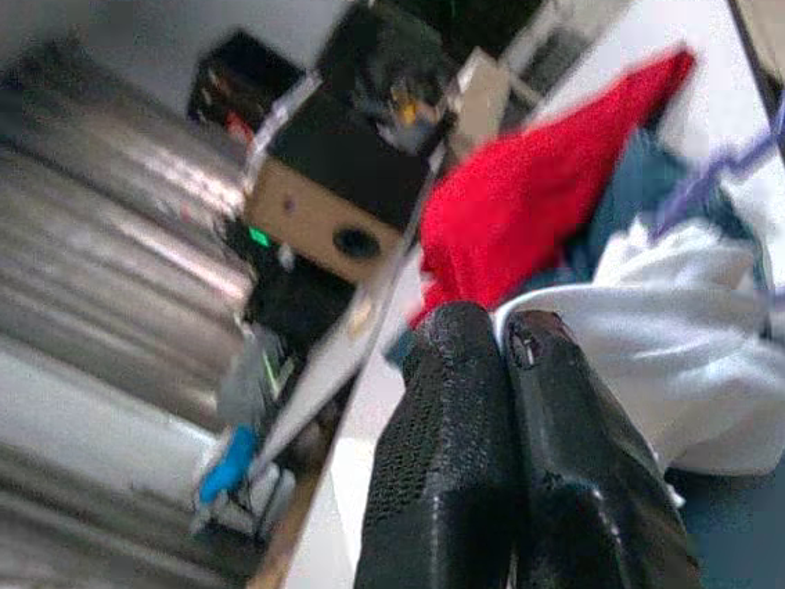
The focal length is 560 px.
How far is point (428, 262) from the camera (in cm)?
50.5
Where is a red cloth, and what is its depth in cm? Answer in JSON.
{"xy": [500, 216], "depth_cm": 44.5}
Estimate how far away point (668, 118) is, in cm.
45.1
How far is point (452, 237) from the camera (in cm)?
47.6
